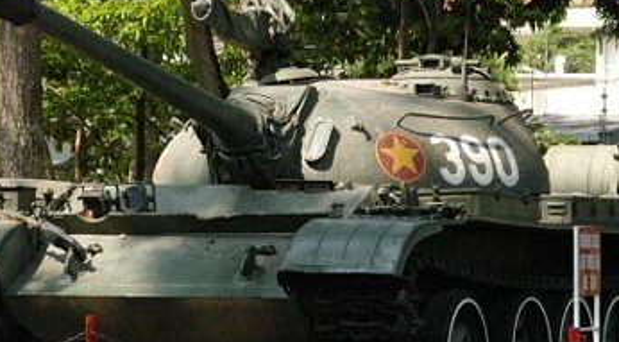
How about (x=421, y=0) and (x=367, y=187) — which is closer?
(x=367, y=187)

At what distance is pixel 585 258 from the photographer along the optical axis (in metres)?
17.6

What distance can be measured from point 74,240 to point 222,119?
4.55ft

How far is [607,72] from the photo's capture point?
69.7 m

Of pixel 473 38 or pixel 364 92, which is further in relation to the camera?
pixel 473 38

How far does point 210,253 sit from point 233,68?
1839cm

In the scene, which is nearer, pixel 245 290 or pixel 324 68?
pixel 245 290

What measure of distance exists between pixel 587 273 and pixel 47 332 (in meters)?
3.91

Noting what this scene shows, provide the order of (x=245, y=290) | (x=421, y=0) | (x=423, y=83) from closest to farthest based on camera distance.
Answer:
(x=245, y=290) < (x=423, y=83) < (x=421, y=0)

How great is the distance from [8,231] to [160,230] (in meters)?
1.08

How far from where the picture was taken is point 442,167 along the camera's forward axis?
18.7 m

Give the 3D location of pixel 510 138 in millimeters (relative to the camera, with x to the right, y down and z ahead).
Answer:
(1602, -256, 19729)

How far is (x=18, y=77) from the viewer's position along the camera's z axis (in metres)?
23.4

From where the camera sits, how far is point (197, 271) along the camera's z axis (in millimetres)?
17071

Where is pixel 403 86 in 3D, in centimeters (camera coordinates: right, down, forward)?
(75, -67, 1977)

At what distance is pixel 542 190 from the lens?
1993 cm

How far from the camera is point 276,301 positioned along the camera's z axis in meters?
16.6

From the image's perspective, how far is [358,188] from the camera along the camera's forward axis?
17580mm

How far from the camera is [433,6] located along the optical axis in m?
35.1

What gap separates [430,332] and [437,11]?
692 inches

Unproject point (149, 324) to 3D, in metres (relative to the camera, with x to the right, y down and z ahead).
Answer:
(-1.13, 1.08, 17.40)

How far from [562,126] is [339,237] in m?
41.8

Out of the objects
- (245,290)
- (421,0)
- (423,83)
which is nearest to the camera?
(245,290)
